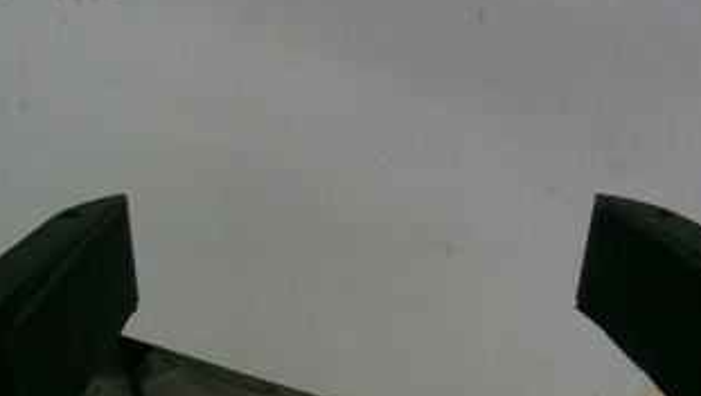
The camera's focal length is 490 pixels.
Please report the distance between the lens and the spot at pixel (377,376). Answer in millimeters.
The spot at pixel (377,376) sits about 259 millimeters away.
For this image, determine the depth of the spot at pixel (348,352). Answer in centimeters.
Estimated at 25.8 centimeters.
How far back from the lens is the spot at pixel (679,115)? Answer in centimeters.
21.2 centimeters from the camera.
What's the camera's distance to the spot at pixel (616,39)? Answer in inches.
Its depth is about 8.2 inches.
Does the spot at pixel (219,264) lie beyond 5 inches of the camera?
Yes.
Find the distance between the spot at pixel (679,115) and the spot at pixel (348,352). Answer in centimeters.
Straight line: 18.4 centimeters.
